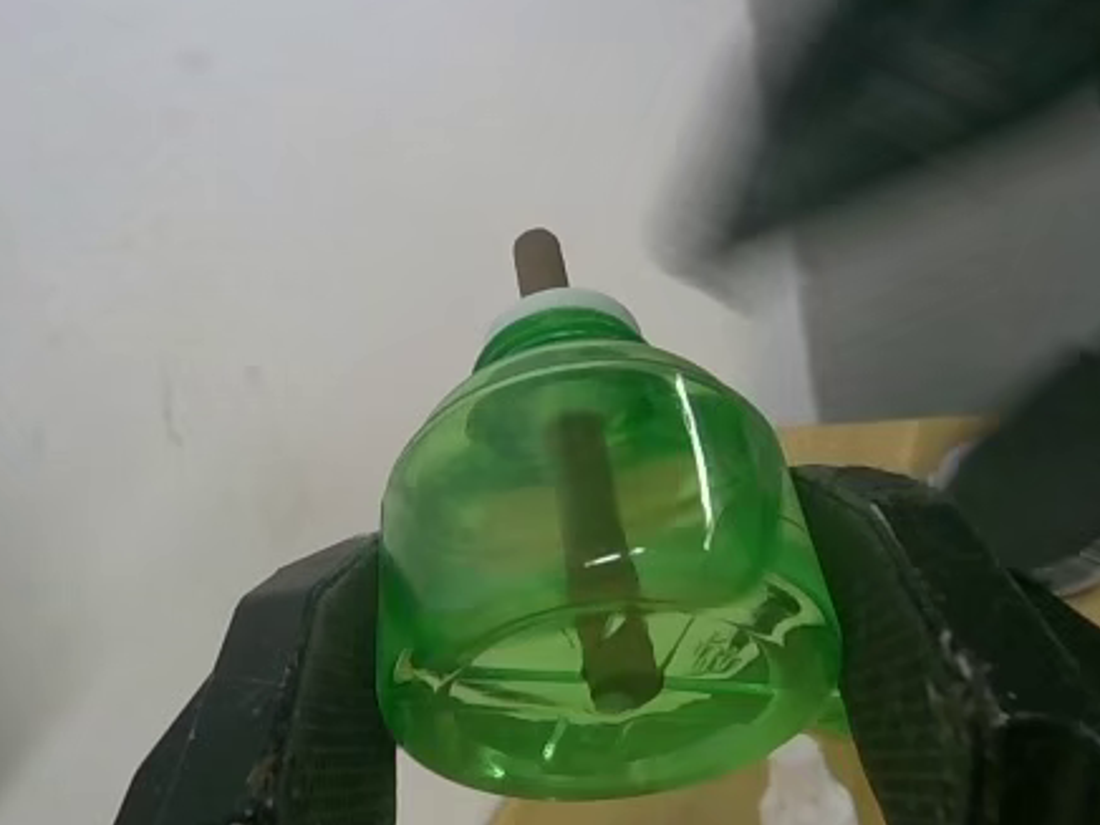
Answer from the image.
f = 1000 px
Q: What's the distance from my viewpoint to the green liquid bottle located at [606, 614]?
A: Approx. 3.4 in.
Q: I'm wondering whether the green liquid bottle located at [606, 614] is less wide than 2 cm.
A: No.
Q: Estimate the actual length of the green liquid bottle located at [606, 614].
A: Approx. 2.3 in.
